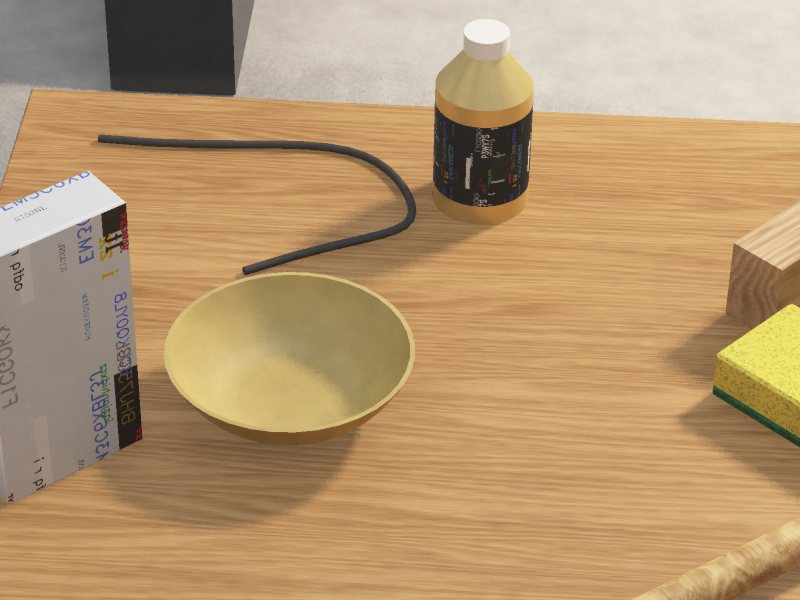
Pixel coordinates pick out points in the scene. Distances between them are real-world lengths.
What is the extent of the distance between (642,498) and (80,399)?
334 mm

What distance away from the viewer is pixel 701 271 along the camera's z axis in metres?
1.646

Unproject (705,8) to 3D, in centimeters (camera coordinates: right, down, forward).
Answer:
(39.7, -37.9, 325.6)

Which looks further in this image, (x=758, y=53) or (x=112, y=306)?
(x=758, y=53)

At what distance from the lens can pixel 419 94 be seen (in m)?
3.092

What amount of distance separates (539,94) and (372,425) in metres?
1.617

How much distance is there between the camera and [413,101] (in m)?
3.080

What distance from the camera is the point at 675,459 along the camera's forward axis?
59.14 inches

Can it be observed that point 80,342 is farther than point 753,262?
No

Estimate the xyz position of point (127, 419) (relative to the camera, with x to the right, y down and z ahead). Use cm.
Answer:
(-16.2, 7.1, 149.2)

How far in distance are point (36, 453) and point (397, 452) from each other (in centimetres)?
21.5

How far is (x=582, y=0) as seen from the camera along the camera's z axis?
3268 millimetres

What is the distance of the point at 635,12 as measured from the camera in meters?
3.247

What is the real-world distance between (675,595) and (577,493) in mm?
120

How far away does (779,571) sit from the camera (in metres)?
1.410

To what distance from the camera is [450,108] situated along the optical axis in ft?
5.367

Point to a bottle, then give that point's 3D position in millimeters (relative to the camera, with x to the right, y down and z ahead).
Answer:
(482, 129), at (54, -111, 1635)

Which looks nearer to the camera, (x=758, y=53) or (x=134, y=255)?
(x=134, y=255)
